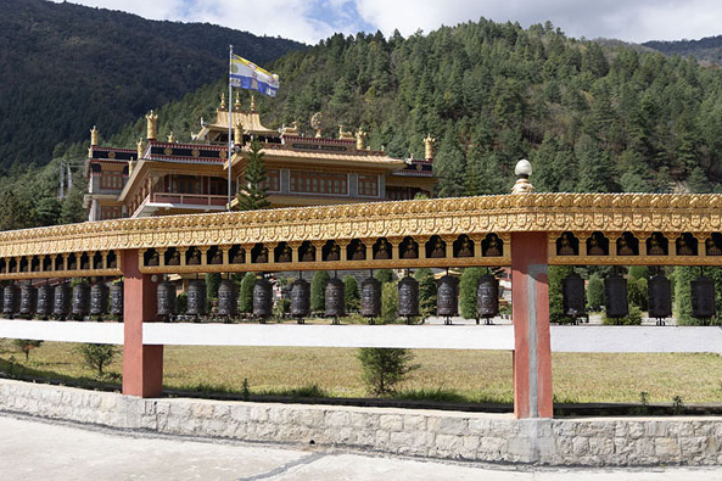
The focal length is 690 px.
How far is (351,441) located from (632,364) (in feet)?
36.4

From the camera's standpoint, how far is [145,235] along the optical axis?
958 cm

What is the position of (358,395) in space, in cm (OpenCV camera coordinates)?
(-4, 278, 1242)

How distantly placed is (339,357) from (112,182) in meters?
36.2

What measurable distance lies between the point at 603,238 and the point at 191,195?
1233 inches

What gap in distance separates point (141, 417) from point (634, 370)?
1136cm

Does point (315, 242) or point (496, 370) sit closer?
point (315, 242)

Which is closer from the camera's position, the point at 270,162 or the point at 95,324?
the point at 95,324

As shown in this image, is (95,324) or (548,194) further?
(95,324)

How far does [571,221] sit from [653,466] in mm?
2732

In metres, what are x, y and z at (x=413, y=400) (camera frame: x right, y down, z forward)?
(0.82, 2.51, 10.85)

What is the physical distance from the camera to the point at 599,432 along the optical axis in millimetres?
7336

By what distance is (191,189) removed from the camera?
3921 centimetres

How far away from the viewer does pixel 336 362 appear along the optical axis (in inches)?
695

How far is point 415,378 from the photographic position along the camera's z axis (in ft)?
48.4

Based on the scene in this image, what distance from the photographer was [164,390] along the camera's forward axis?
1157 cm

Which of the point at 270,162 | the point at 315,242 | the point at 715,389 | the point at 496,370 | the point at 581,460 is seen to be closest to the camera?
the point at 581,460

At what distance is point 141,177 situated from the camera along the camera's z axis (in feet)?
129

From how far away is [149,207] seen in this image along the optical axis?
3686 centimetres

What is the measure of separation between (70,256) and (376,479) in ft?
21.6

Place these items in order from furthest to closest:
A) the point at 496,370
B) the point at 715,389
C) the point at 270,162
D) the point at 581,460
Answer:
the point at 270,162 > the point at 496,370 > the point at 715,389 > the point at 581,460

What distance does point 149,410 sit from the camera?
364 inches

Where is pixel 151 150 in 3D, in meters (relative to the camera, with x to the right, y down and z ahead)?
(-10.89, -4.69, 35.86)
